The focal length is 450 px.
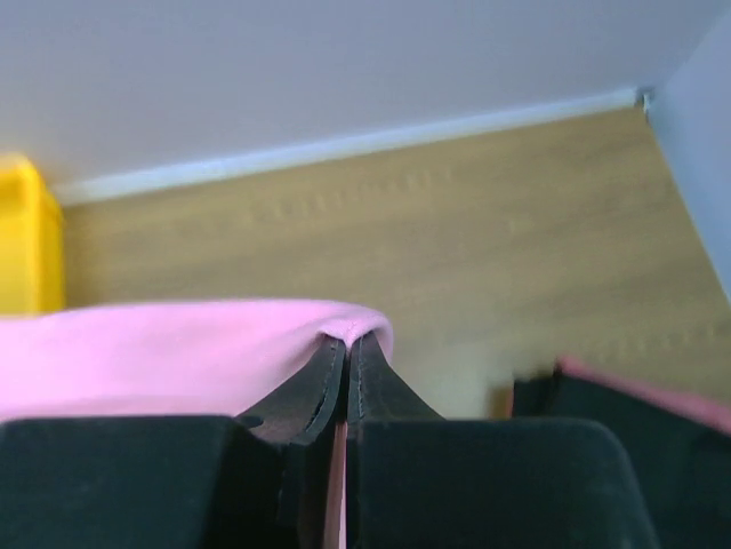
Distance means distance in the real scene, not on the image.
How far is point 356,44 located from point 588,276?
0.342 meters

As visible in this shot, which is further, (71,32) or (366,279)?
(366,279)

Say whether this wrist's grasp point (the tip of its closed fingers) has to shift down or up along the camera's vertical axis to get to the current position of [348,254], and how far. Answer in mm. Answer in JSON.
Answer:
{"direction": "up", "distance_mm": 45}

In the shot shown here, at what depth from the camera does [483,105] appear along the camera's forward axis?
1.769 feet

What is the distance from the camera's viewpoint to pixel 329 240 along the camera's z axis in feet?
1.685

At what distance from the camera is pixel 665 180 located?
0.533 meters

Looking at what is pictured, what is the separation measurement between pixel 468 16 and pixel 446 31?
24 mm

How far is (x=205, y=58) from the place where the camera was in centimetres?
40.3

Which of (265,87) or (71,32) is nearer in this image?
(71,32)

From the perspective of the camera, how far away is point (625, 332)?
0.475 metres

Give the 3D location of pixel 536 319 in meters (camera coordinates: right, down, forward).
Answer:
(0.180, 0.045, 0.481)

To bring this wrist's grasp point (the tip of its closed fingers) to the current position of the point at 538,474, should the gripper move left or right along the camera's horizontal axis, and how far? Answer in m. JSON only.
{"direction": "right", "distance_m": 0.017}

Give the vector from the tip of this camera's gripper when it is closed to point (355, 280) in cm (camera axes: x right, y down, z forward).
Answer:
(-0.8, -1.6, 34.9)

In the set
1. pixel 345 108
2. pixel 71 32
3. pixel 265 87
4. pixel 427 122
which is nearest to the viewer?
pixel 71 32

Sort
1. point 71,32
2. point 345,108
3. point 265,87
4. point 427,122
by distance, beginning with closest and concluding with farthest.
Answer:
point 71,32 → point 265,87 → point 345,108 → point 427,122

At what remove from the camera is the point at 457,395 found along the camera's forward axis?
457 millimetres

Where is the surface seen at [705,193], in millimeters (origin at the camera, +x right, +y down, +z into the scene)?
(391, -97, 517)

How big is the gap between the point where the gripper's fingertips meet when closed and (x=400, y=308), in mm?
341

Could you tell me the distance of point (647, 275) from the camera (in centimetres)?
49.5

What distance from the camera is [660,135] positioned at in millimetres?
555

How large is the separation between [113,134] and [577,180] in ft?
1.714

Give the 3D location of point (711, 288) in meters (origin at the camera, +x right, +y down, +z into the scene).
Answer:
(0.376, 0.012, 0.489)

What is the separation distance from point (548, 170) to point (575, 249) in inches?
4.06

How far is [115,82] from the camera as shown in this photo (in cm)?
41.0

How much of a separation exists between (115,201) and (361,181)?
29.4 cm

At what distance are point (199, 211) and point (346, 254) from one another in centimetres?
18.3

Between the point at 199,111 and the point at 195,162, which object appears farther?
the point at 195,162
